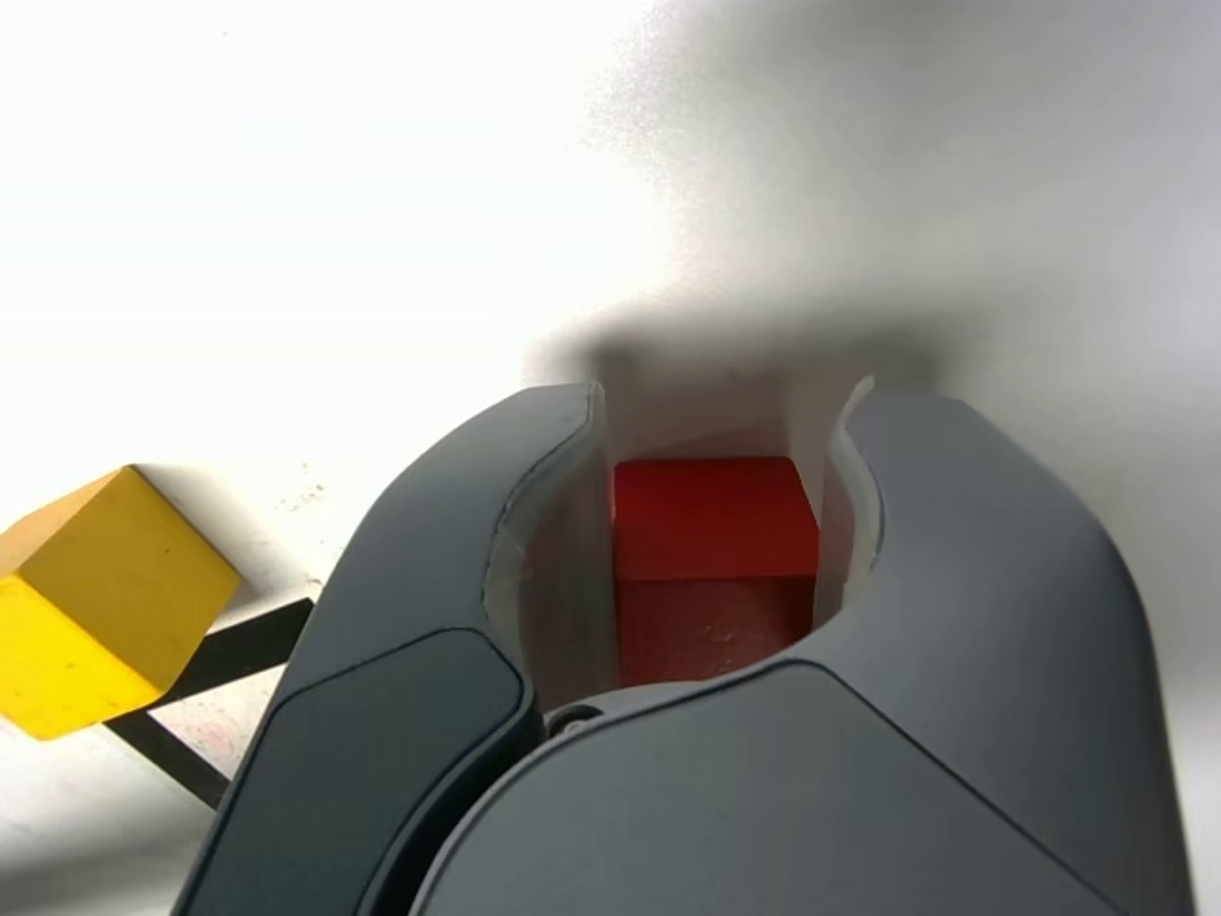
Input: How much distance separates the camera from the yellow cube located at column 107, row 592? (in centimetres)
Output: 15.9
